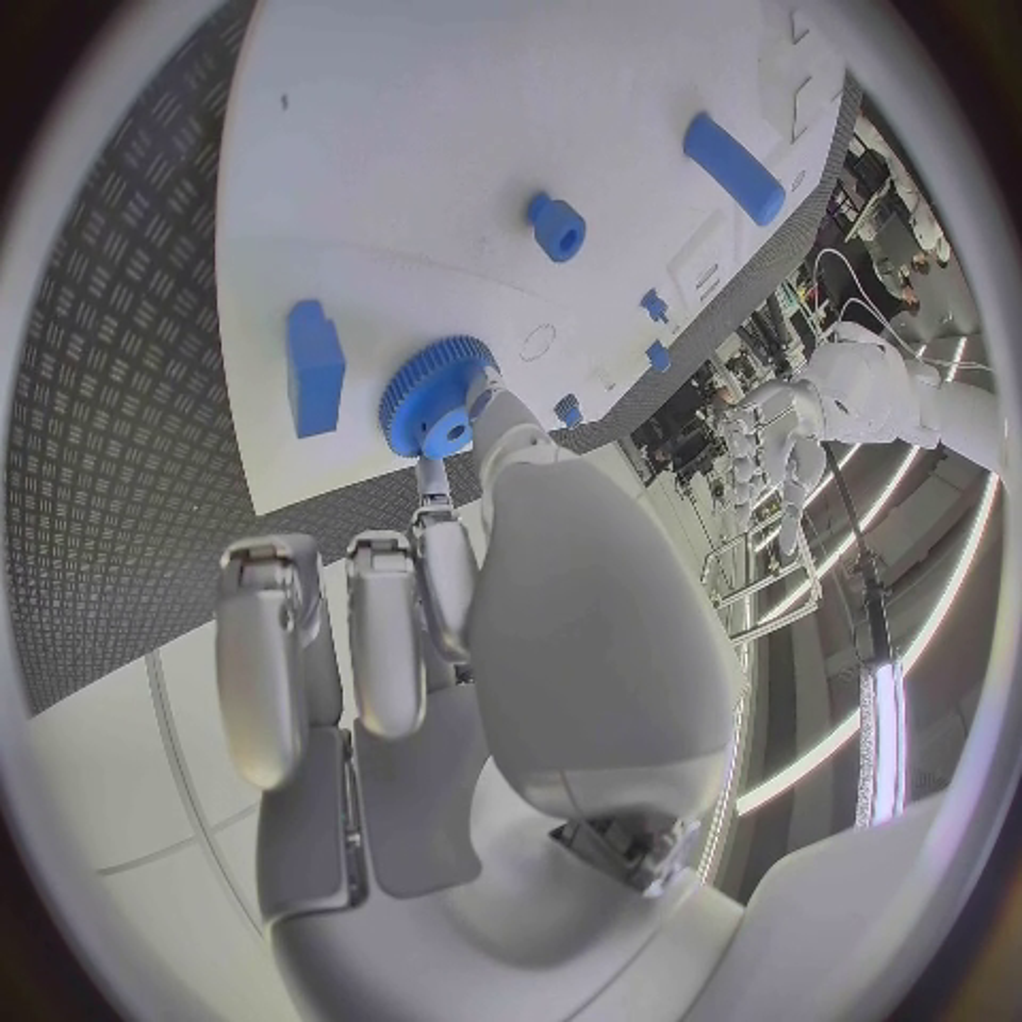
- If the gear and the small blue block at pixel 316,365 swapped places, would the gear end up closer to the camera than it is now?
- yes
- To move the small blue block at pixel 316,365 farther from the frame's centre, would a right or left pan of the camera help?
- right
